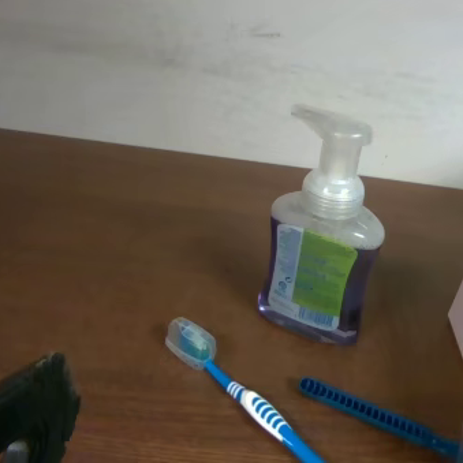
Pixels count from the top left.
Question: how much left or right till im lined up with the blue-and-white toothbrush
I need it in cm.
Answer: 7.0 left

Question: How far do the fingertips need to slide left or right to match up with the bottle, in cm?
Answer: 2.4 right

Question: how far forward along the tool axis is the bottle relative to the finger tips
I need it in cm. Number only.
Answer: 18.6

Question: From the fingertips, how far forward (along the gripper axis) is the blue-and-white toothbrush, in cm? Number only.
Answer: 16.3

